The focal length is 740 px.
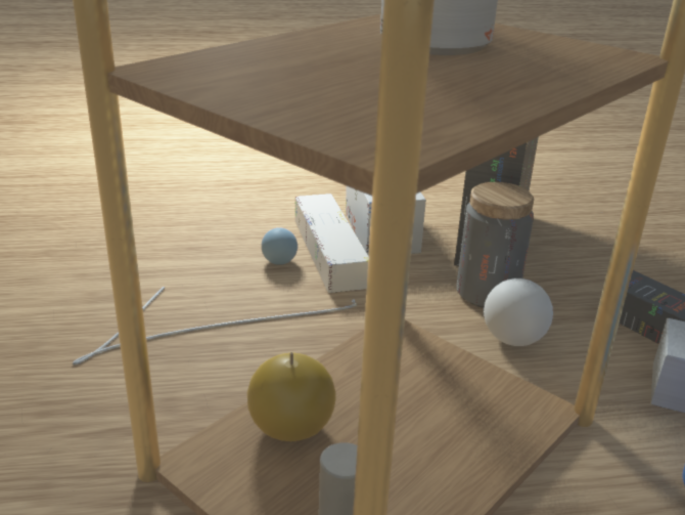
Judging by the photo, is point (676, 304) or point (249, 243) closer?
point (676, 304)

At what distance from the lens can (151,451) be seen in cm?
55.9

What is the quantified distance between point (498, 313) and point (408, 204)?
1.446 feet

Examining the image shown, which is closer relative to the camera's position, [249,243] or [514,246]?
[514,246]

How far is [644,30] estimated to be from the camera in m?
2.096

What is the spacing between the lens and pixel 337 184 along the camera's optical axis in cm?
107.9

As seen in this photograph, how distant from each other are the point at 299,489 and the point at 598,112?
110.9 centimetres

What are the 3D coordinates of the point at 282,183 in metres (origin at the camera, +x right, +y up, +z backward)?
(-0.086, 0.106, -1.075)

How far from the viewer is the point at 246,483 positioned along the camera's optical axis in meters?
0.559

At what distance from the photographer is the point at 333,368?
686mm

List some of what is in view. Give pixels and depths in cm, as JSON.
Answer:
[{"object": "jar", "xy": [494, 239], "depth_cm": 75.7}, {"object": "cylinder", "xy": [336, 498], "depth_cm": 47.7}, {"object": "block", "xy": [680, 366], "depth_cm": 64.5}]

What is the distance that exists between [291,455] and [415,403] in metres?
0.123

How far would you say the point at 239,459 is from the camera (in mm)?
581

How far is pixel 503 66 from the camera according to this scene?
466mm

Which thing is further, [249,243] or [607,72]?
[249,243]

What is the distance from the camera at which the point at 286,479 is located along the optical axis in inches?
22.21

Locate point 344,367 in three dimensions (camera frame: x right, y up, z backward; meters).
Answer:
(0.001, -0.101, -0.688)

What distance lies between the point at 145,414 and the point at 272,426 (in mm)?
95
